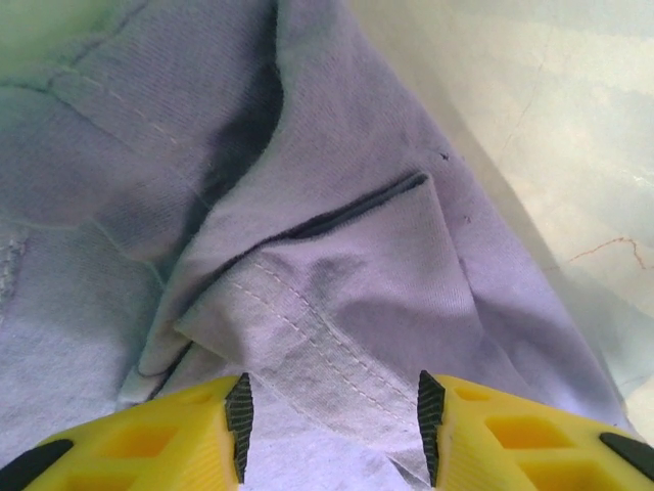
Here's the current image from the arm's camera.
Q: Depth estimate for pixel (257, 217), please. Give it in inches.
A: 3.0
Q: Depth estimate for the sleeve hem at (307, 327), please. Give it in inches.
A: 3.7
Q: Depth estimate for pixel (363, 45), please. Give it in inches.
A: 2.7
